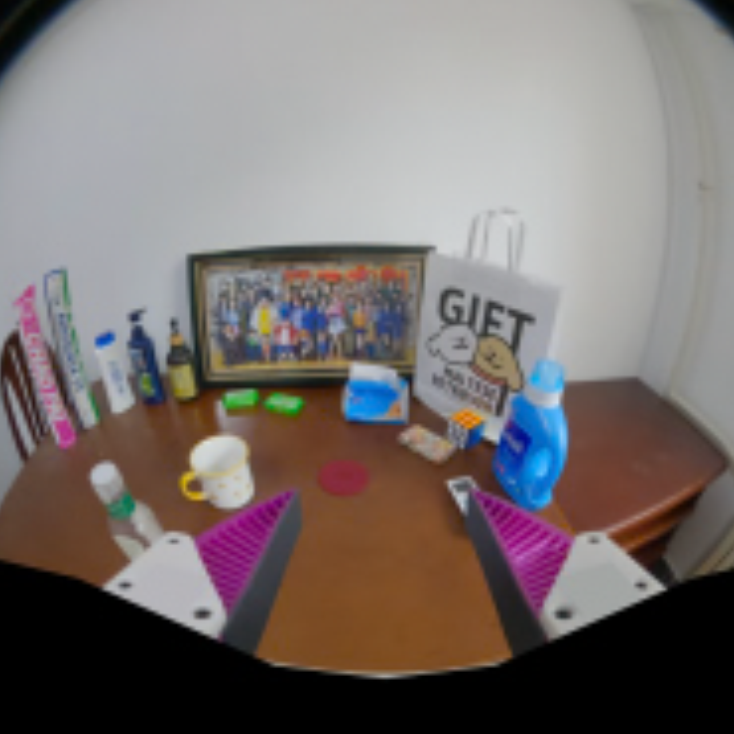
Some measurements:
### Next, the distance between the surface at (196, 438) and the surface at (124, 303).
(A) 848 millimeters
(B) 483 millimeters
B

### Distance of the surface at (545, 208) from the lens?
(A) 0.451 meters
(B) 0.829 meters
B

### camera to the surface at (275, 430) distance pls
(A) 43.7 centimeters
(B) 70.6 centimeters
B

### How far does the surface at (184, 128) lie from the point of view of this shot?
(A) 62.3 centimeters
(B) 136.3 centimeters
A

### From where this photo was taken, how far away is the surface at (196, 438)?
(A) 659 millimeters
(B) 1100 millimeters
A

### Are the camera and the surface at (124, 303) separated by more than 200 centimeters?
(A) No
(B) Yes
A

